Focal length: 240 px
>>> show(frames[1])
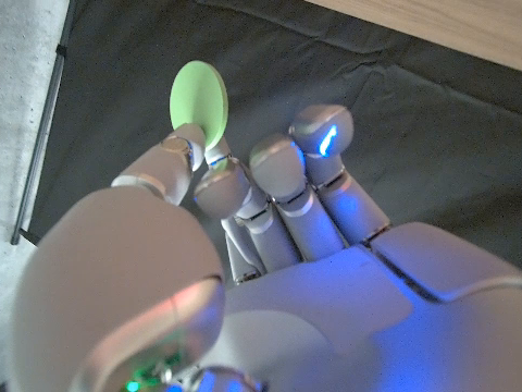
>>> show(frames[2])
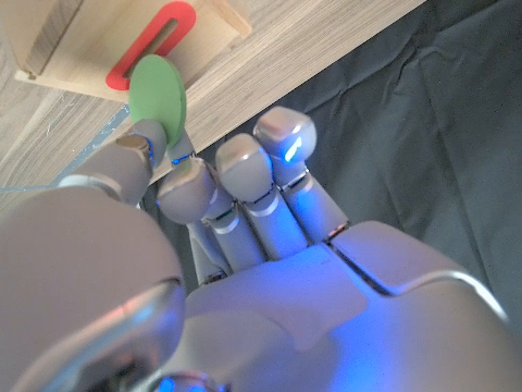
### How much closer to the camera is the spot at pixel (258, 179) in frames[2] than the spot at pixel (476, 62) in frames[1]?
13.0 in

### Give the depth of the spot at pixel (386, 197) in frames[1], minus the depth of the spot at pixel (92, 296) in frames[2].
18.8 in

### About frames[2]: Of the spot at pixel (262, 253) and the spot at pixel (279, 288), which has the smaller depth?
the spot at pixel (279, 288)

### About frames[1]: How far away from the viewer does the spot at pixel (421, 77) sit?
18.5 in

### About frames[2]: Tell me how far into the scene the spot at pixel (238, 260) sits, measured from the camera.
4.0 in

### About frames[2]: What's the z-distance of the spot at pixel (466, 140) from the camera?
15.5 in

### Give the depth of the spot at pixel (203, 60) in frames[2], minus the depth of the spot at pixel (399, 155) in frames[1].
-13.3 in

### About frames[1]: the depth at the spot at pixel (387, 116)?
19.4 in

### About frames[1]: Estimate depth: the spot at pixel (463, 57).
16.5 in

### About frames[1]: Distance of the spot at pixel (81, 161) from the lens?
26.9 in

